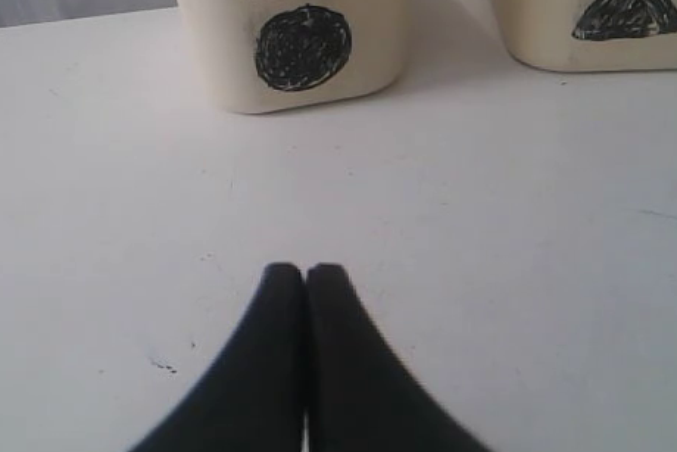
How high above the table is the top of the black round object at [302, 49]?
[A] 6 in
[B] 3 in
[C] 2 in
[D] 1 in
B
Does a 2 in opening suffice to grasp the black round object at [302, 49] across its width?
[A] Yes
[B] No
B
